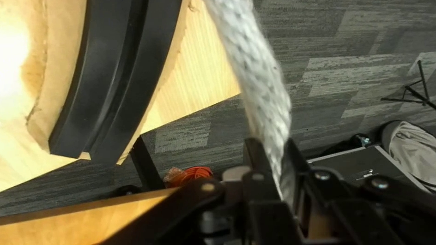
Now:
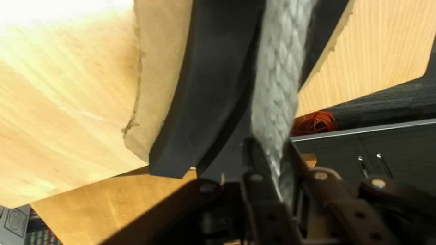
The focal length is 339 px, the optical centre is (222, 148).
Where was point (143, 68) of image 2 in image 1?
[48, 57]
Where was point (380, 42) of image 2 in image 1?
[215, 62]
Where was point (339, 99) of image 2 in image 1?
[197, 107]
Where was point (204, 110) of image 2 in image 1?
[96, 88]
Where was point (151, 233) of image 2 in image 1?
on the gripper
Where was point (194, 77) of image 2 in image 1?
[88, 59]
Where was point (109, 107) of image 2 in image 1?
[7, 112]
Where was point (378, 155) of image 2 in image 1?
hidden
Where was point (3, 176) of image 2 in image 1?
out of view
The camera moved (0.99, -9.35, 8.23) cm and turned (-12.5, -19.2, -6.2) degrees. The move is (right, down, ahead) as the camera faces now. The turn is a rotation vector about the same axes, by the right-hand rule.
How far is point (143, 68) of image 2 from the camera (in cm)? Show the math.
In image 1: (48, 57)
Lens distortion: small
With the camera's turn undone = (48, 57) rotated by (12.5, 19.2, 6.2) degrees = (180, -27)
Parallax in y = -27 − 68 = -95 px
Pixels from centre = -27 − 148 = -175 px
Depth = (focal length × move down − pixels from centre × move ahead) ÷ parallax = (339 × (-9.35) − (-175) × 8.23) ÷ (-95) = (-3169.65 − (-1440.25)) ÷ (-95) = -1729.4 ÷ (-95) = 18.2 cm
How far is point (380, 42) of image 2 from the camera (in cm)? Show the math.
In image 1: (215, 62)
Lens distortion: small
With the camera's turn undone = (215, 62) rotated by (12.5, 19.2, 6.2) degrees = (353, -25)
Parallax in y = -25 − 42 = -67 px
Pixels from centre = -25 − 148 = -173 px
Depth = (focal length × move down − pixels from centre × move ahead) ÷ parallax = (339 × (-9.35) − (-173) × 8.23) ÷ (-67) = (-3169.65 − (-1423.79)) ÷ (-67) = -1745.86 ÷ (-67) = 26.1 cm
